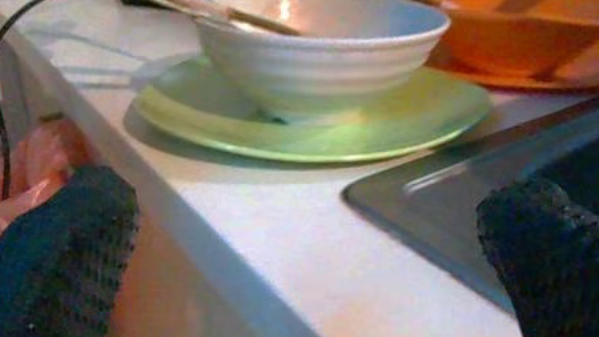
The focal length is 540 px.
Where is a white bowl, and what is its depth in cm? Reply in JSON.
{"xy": [365, 43], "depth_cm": 26.2}
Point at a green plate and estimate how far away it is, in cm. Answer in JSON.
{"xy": [191, 103], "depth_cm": 34.2}
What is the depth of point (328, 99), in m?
0.292
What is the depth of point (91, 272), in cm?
7.6
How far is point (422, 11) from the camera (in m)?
0.332
